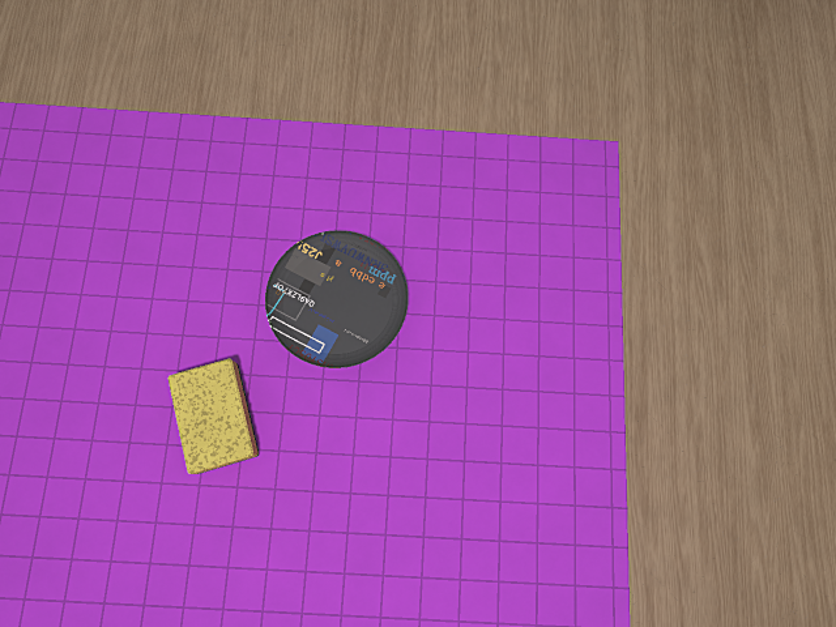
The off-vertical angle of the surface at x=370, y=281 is 90°.
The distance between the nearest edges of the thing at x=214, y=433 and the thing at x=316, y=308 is 5.0 cm.
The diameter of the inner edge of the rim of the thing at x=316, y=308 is 15.7 cm.
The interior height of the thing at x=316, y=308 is 1.1 cm.
